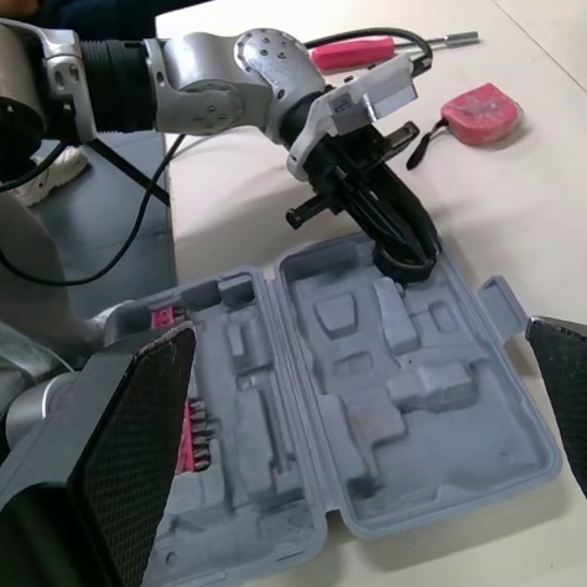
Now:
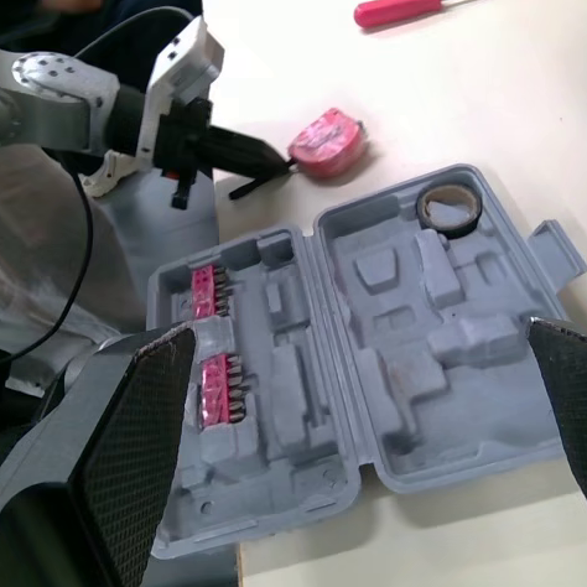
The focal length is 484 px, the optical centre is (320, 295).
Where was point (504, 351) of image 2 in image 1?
[457, 396]
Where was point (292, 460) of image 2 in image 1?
[258, 506]
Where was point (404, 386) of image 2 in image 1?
[365, 432]
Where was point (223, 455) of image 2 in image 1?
[188, 505]
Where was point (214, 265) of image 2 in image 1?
[174, 307]
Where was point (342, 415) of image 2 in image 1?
[307, 461]
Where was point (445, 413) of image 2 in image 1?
[404, 457]
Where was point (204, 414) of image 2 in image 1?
hidden
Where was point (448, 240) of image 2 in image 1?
[404, 289]
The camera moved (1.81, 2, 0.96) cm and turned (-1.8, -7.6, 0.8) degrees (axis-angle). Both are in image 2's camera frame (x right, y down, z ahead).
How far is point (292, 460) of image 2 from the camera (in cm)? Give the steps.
In image 1: (258, 506)
Lens distortion: small
Corrected for the turn = (258, 506) rotated by (1.8, 7.6, -0.8) degrees = (326, 487)
Disparity in x = 326 − 292 = 34 px
Pixels from centre = 326 − 320 = 6 px
Depth = (focal length × move right − pixels from centre × move ahead) / disparity = (484 × 1.81 − 6 × 0.96) / 34 = (876.04 − 5.76) / 34 = 870.28 / 34 = 25.6 cm
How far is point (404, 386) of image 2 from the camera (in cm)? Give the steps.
In image 1: (365, 432)
Lens distortion: small
Corrected for the turn = (365, 432) rotated by (1.8, 7.6, -0.8) degrees = (432, 417)
Disparity in y = 417 − 386 = 31 px
Pixels from centre = 417 − 295 = 122 px
Depth = (focal length × move down − pixels from centre × move ahead) / disparity = (484 × 2 − 122 × 0.96) / 31 = (968 − 117.12) / 31 = 850.88 / 31 = 27.4 cm
